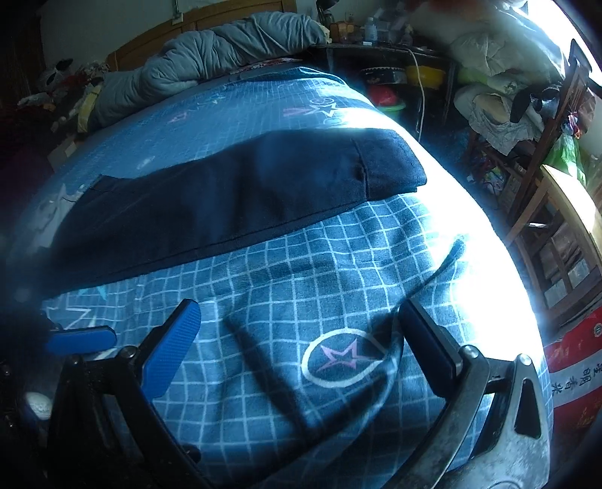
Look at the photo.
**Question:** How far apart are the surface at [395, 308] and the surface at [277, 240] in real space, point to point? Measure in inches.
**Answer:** 3.2 in

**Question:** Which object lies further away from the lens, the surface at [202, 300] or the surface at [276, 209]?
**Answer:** the surface at [276, 209]

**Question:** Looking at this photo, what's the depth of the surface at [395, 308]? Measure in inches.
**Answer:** 4.1 in

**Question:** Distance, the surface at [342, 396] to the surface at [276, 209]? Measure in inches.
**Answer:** 4.7 in

